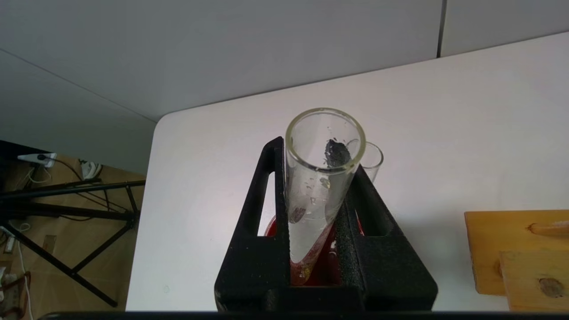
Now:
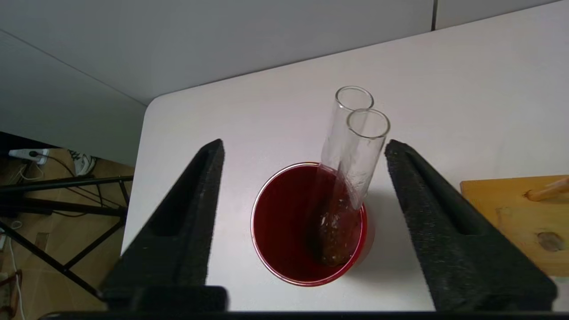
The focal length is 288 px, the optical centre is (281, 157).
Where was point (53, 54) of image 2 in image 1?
[66, 78]
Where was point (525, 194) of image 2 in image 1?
[528, 227]
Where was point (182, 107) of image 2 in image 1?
[190, 125]
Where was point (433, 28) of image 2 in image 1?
[438, 55]
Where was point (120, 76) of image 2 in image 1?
[130, 96]
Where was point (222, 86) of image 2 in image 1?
[229, 106]
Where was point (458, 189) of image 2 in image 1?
[462, 219]
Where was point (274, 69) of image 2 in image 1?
[280, 90]
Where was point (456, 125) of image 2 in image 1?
[460, 153]
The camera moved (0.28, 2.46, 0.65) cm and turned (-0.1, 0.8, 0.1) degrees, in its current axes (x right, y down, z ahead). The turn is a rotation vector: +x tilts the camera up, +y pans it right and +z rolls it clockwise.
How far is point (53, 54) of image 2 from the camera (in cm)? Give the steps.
In image 1: (66, 78)
Lens distortion: small
Corrected for the turn = (66, 78) rotated by (0.1, -0.8, -0.1) degrees = (59, 77)
Parallax in y = 77 - 54 = 23 px
Pixels from centre = 77 - 157 = -80 px
Depth = (focal length * move down - pixels from centre * move ahead) / parallax = (288 * 2.46 - (-80) * 0.65) / 23 = (708.48 - (-52)) / 23 = 760.48 / 23 = 33.1 cm
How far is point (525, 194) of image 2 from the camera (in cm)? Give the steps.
In image 1: (528, 227)
Lens distortion: small
Corrected for the turn = (528, 227) rotated by (0.1, -0.8, -0.1) degrees = (521, 225)
Parallax in y = 225 - 194 = 31 px
Pixels from centre = 225 - 157 = 68 px
Depth = (focal length * move down - pixels from centre * move ahead) / parallax = (288 * 2.46 - 68 * 0.65) / 31 = (708.48 - 44.2) / 31 = 664.28 / 31 = 21.4 cm
